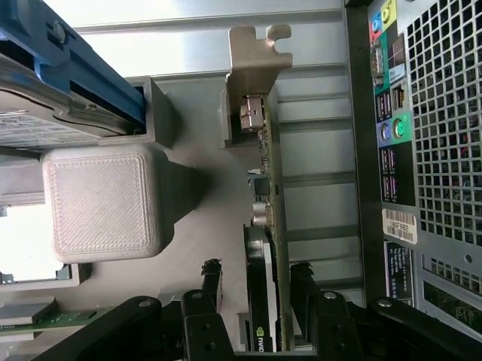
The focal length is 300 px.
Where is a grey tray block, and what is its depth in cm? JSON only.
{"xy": [102, 203], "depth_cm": 7.0}
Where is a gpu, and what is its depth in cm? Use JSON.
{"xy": [264, 218], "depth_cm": 14.0}
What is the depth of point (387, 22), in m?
0.176
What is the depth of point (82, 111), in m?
0.119
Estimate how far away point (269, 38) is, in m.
0.090
